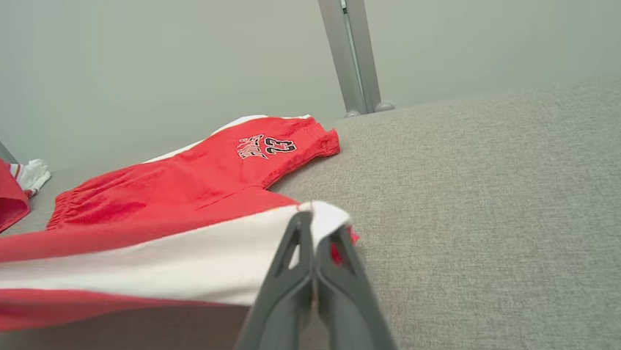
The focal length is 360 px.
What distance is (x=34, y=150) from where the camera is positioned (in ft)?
2.739

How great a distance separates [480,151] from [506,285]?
120mm

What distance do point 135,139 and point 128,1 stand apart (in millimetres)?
282

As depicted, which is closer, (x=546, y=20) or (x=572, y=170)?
(x=572, y=170)

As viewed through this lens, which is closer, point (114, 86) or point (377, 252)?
point (377, 252)

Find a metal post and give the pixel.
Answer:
[343, 24]

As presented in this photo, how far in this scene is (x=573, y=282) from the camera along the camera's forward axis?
17.3cm

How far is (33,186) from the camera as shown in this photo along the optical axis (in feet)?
1.551

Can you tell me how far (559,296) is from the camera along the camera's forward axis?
169 mm

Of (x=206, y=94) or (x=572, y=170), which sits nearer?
(x=572, y=170)

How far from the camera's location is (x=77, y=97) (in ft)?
2.402

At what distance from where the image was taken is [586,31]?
53.8 centimetres

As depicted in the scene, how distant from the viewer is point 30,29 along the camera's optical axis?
65.8 centimetres

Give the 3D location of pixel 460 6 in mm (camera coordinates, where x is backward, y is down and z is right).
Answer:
(-551, -252, 225)

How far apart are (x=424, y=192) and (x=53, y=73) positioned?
2.557ft

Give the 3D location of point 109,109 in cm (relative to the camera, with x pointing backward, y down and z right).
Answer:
(-73.8, -13.5, -41.5)

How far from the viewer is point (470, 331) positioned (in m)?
0.166

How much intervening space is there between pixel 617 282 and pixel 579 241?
0.089ft
